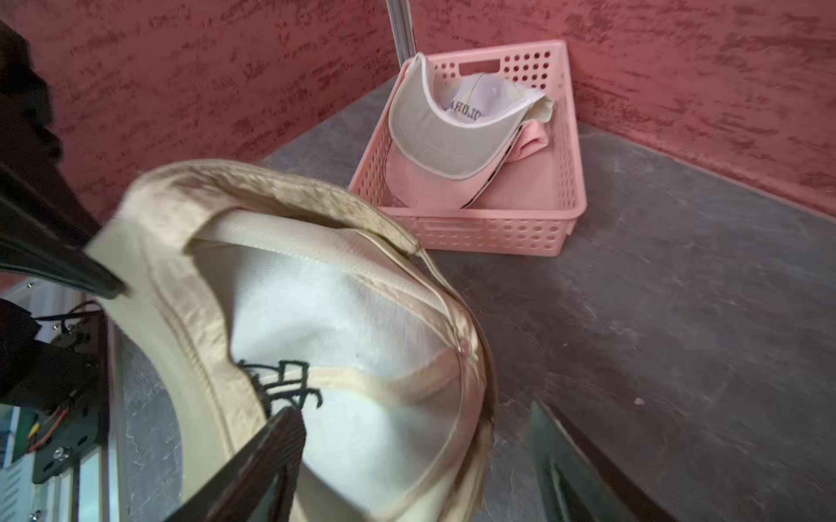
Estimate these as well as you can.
the depth move for the brim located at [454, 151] to reach the pink basket located at [520, 218], relative to the camera, is closer
To avoid the brim, the gripper should sidestep left.
Gripper direction (vertical, image) to get away from the brim: down.
